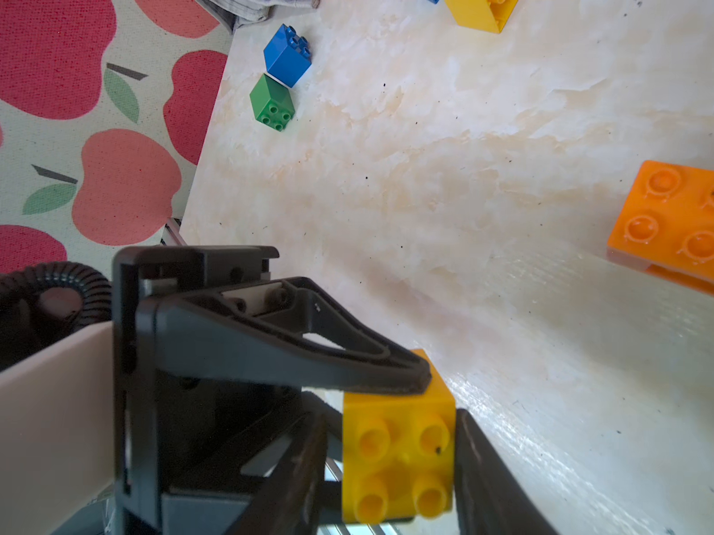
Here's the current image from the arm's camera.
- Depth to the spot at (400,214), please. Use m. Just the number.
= 0.239
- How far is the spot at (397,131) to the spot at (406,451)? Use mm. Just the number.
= 226
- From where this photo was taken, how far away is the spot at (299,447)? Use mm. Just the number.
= 82
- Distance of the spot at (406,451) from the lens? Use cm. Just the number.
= 8.3
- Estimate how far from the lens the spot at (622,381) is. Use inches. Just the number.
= 5.5
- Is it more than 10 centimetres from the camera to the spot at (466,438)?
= no
